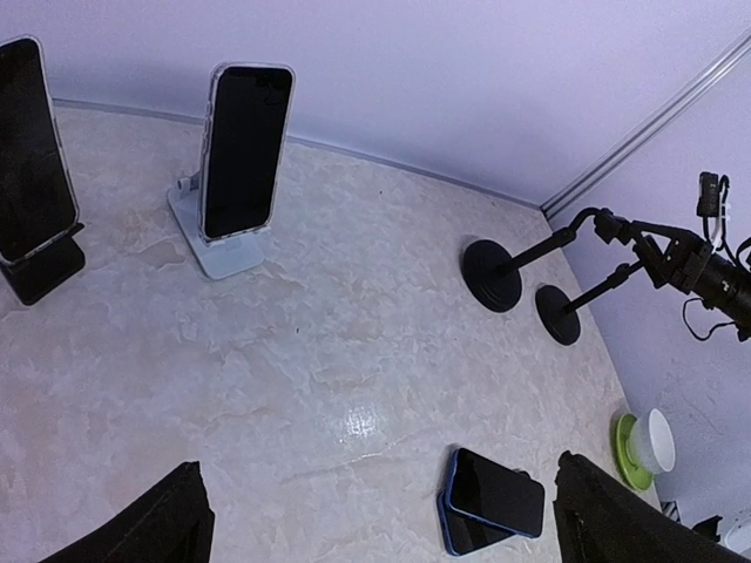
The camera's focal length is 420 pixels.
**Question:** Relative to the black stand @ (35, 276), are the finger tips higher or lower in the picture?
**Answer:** In the picture, the finger tips appear lower than the black stand @ (35, 276).

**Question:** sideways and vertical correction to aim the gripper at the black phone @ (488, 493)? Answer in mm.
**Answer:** 117 mm right and 282 mm down to line up with the black phone @ (488, 493).

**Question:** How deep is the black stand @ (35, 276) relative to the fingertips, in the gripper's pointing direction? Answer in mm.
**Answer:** It's 172 mm.

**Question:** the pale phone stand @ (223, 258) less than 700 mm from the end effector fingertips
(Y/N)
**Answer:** Y

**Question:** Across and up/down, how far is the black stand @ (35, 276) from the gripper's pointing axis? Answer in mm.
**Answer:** The alignment correction needed for the black stand @ (35, 276) in gripper coordinates is 277 mm left and 22 mm down.

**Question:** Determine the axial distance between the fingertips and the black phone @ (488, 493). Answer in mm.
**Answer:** Roughly 187 mm ahead of the tips.

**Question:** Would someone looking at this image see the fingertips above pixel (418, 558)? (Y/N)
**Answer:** Y.

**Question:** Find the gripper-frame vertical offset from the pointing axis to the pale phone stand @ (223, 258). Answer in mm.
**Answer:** The up/down move of the end effector in its own frame that lines it up with the pale phone stand @ (223, 258) is 56 mm down.

